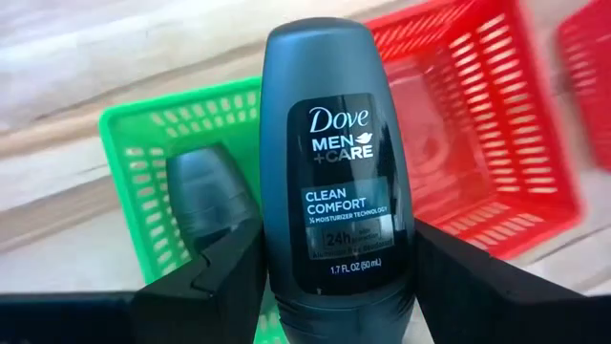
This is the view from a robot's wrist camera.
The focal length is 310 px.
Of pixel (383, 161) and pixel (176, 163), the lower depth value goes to pixel (383, 161).
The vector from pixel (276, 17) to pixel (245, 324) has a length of 19 centimetres.
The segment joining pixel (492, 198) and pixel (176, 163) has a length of 22 centimetres.
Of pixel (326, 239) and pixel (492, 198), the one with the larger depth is pixel (492, 198).
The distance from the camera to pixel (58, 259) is 19 centimetres.
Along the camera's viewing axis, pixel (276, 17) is 20 centimetres out.
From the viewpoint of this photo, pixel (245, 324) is 8 centimetres away.
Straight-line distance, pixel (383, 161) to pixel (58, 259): 21 centimetres.
